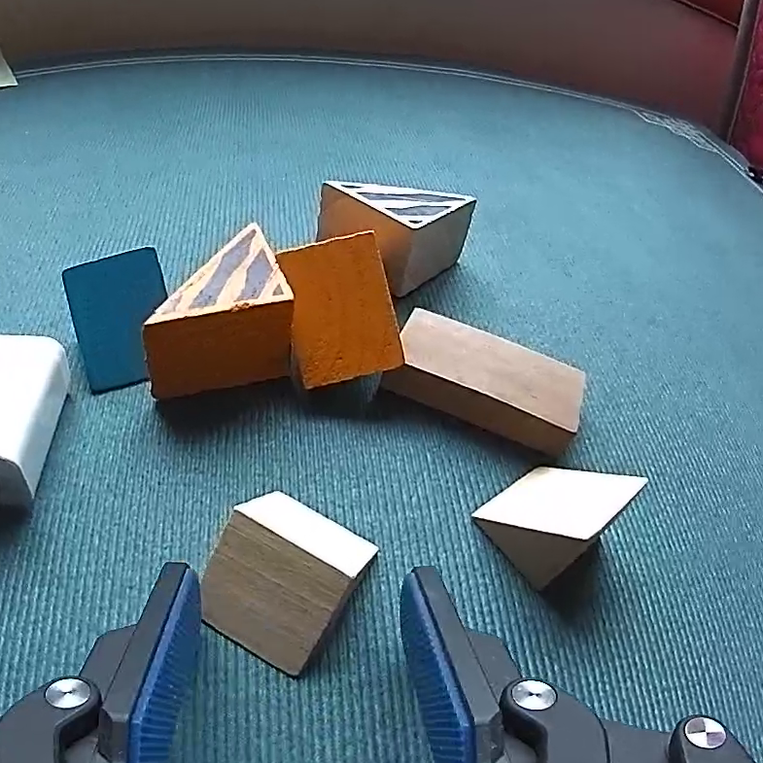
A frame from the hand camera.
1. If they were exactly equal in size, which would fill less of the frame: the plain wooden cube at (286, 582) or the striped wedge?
the striped wedge
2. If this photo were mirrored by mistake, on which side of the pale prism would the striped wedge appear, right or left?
right
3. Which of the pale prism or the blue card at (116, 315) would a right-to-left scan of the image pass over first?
the pale prism
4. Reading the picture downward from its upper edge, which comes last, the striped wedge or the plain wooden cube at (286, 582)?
the plain wooden cube
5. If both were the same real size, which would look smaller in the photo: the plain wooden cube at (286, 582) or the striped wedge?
the striped wedge
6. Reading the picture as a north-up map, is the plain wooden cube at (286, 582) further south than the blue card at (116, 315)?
yes
